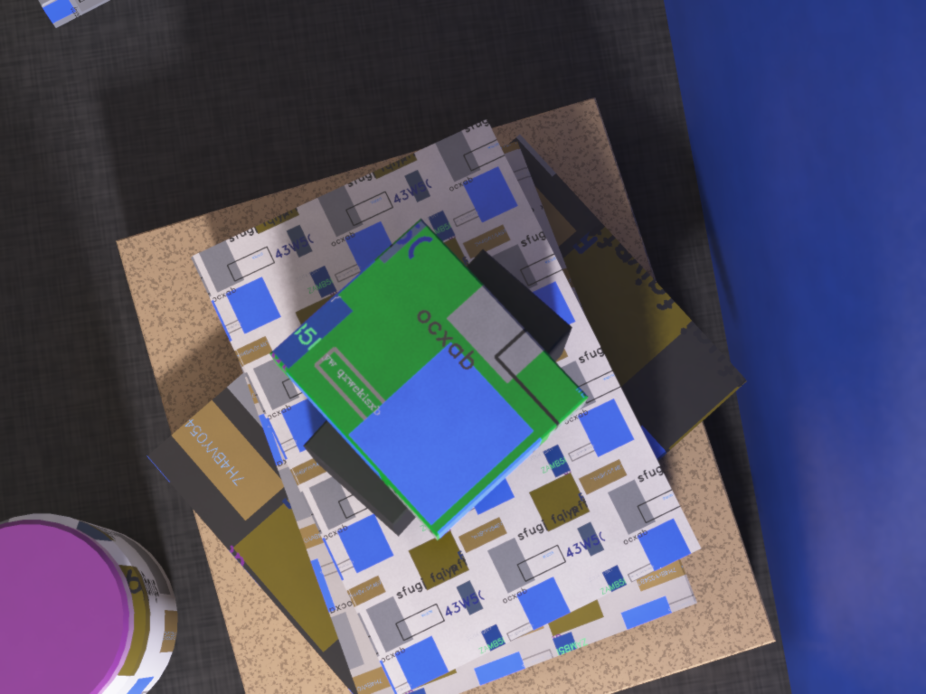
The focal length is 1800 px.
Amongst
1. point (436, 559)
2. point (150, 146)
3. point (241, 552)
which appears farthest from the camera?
point (150, 146)

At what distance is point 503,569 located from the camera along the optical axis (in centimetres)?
71.1

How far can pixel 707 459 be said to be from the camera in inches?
31.31

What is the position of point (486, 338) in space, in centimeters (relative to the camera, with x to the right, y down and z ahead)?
(0.8, -0.3, 62.9)

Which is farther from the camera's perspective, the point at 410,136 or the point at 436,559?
the point at 410,136

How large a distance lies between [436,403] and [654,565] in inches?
5.44

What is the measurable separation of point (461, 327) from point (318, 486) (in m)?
0.121

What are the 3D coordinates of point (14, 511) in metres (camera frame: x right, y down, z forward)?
(-0.208, 0.076, 0.834)

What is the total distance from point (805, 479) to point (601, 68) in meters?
0.250

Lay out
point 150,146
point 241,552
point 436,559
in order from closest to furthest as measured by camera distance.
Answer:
point 436,559, point 241,552, point 150,146

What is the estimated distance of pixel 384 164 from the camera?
816 mm

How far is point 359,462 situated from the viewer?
650mm

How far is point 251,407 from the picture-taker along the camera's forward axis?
30.82 inches

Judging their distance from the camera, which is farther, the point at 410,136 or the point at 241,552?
the point at 410,136

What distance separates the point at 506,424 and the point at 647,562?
120mm

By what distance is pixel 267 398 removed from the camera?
721 mm

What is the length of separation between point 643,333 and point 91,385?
260 mm

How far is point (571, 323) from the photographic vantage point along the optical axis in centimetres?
72.7

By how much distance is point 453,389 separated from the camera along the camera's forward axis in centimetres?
62.6

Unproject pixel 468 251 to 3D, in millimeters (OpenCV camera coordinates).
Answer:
(2, -39, 731)

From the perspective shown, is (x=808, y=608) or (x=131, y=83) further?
(x=131, y=83)

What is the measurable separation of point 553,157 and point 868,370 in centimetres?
26.0

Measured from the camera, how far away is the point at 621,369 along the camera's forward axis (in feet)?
2.579
